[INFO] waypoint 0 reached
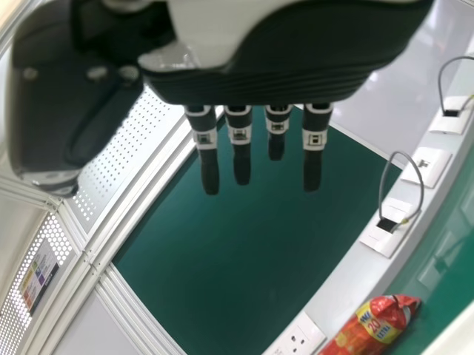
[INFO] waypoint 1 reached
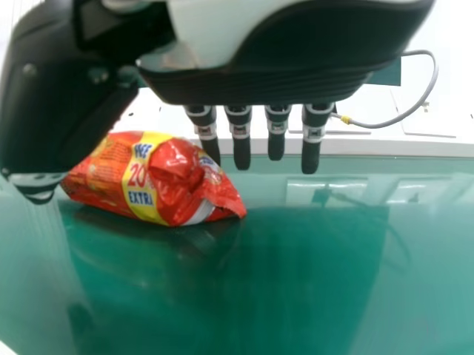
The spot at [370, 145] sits 26 centimeters from the camera.
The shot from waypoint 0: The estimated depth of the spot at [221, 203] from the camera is 61 centimeters.
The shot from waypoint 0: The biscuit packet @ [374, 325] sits 20 centimeters from the camera.
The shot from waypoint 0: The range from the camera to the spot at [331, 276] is 43 centimeters.
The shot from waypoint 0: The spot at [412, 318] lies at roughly 20 centimeters from the camera.
